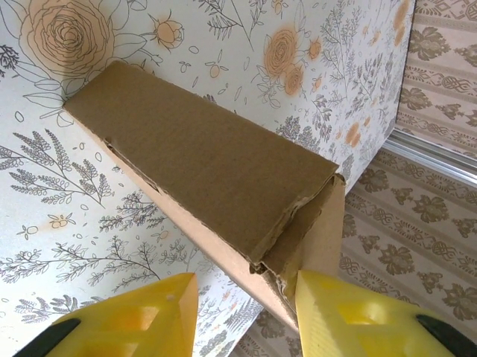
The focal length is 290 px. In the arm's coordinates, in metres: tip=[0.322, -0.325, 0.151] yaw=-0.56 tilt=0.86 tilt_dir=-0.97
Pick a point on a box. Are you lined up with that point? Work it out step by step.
Box: at (202, 159)
Spot straight below the gripper: (246, 284)
Offset right in the image ≈ 0.016 m, ignoring height (the point only appears left of the landing spot because of the viewpoint)
Offset up in the image ≈ 0.024 m
Image right, in the arm's axes = (cos(yaw), sin(yaw)) = (cos(-0.56), sin(-0.56)) = (0.847, -0.531)
Image up, in the arm's axes = (-sin(yaw), cos(yaw)) = (0.531, 0.847)
Move = offset right * image right + offset up * image up = 0.016 * (0.847, -0.531) + 0.024 * (0.531, 0.847) = (0.026, 0.012) m
New position = tip + move = (0.322, -0.325) + (0.026, 0.012) = (0.348, -0.313) m
Length of the move = sqrt(0.026^2 + 0.012^2) = 0.029 m
Lined up (within 0.02 m)? 0.029 >= 0.02, so no
